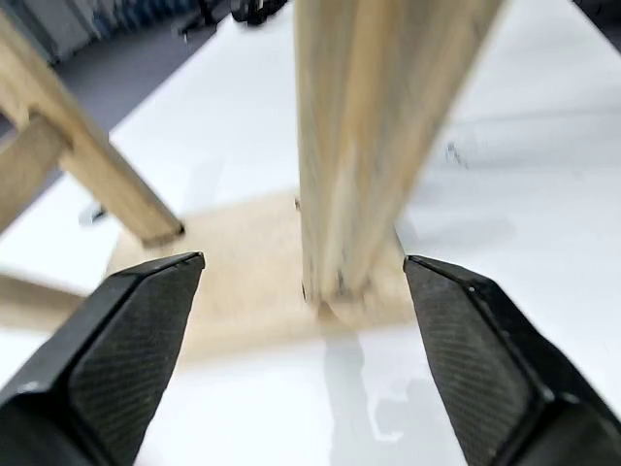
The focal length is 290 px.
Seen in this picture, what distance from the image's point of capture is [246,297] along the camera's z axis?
0.20m

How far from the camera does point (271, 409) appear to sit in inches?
6.89

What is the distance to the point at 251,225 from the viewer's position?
0.779 ft

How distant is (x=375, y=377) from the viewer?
17.4 cm

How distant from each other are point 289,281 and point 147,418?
13.2 cm

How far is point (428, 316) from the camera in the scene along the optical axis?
8.4 centimetres

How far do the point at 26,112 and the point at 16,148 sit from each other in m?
0.03

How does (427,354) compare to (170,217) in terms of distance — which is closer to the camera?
(427,354)

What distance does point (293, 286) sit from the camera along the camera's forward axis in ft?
0.64

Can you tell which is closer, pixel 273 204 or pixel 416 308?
pixel 416 308

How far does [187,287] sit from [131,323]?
0.03 metres

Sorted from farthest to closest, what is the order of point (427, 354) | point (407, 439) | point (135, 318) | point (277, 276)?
point (277, 276)
point (407, 439)
point (427, 354)
point (135, 318)

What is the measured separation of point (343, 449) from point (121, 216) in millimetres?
225

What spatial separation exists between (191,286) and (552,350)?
0.301 ft

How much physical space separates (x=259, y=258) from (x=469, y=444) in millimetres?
170

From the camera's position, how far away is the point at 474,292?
2.55 inches

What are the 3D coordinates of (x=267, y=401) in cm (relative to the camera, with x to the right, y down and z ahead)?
(-2.6, 9.3, 17.8)

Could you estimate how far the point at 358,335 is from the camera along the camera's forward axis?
0.19 metres

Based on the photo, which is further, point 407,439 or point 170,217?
point 170,217

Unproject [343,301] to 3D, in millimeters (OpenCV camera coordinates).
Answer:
(21, 33, 180)

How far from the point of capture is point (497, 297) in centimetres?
6.4

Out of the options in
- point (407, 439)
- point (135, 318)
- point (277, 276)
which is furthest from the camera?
point (277, 276)

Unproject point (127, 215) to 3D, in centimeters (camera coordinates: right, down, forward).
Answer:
(-14.4, -2.6, 23.2)
